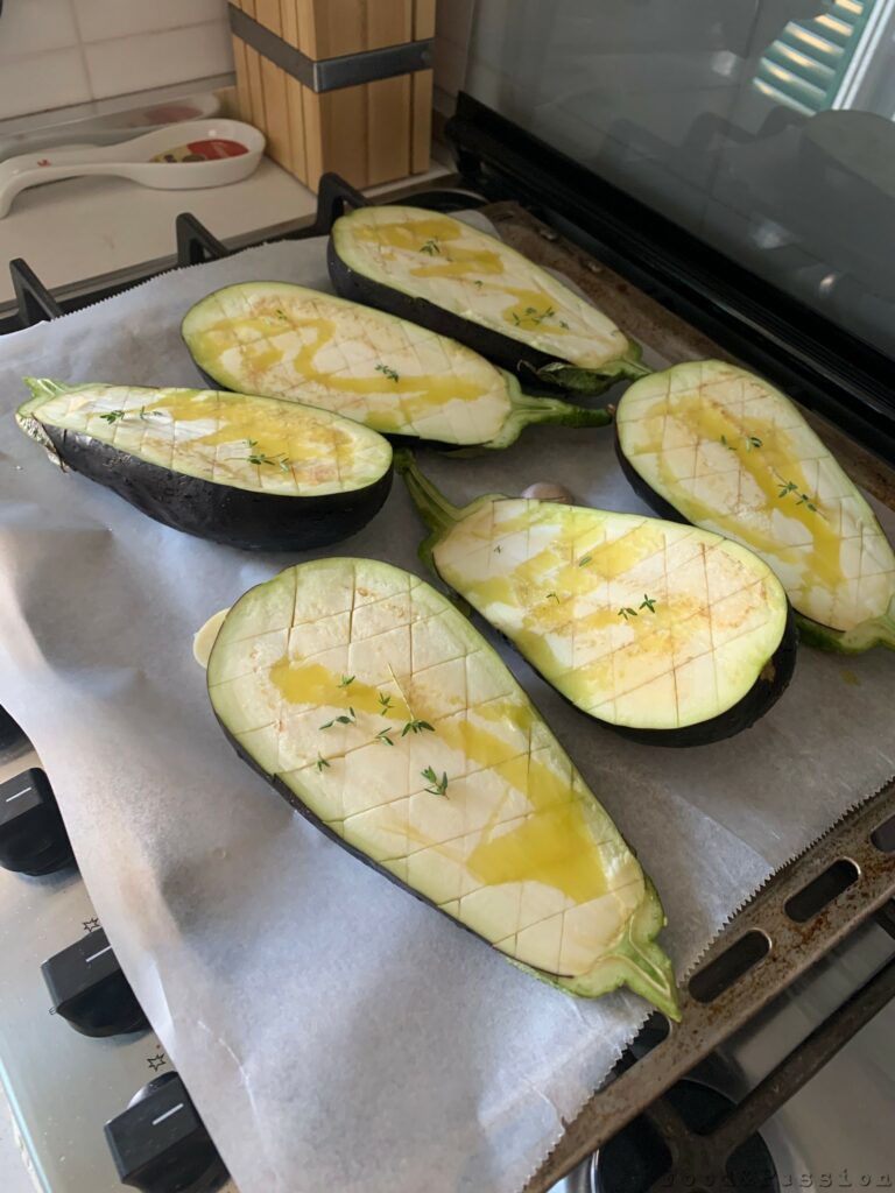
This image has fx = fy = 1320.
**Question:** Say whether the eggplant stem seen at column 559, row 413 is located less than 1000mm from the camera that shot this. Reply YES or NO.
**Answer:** YES

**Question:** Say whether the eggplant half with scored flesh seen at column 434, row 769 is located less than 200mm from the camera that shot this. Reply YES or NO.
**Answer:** NO

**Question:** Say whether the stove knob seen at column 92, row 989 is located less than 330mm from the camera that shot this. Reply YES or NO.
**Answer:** NO

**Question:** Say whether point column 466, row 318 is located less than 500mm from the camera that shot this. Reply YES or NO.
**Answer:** NO

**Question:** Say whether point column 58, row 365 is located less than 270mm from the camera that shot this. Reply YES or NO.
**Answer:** NO

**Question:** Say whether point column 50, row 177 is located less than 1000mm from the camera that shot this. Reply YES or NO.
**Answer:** YES

